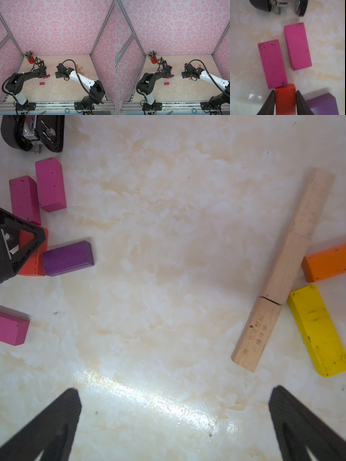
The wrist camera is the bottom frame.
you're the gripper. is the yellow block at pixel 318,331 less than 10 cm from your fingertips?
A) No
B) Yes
A) No
